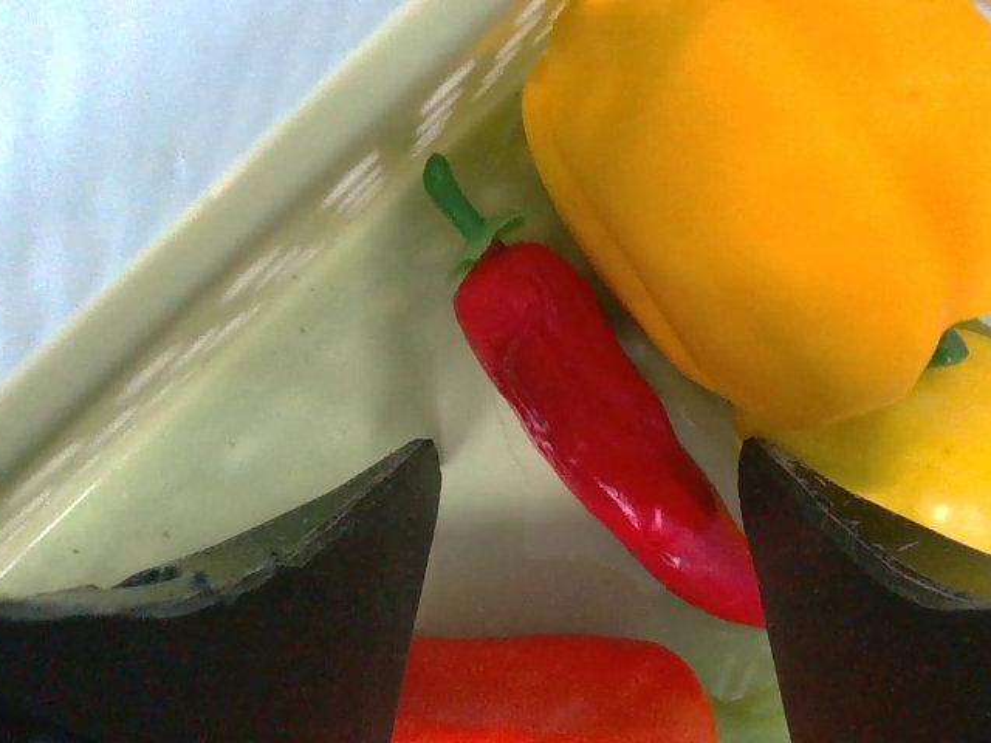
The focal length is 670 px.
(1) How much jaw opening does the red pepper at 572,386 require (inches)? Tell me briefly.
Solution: I'd estimate 1.0 in.
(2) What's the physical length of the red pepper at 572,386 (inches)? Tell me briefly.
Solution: About 4.3 in, I think.
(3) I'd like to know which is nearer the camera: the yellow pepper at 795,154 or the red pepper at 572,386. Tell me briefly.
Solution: The yellow pepper is closer.
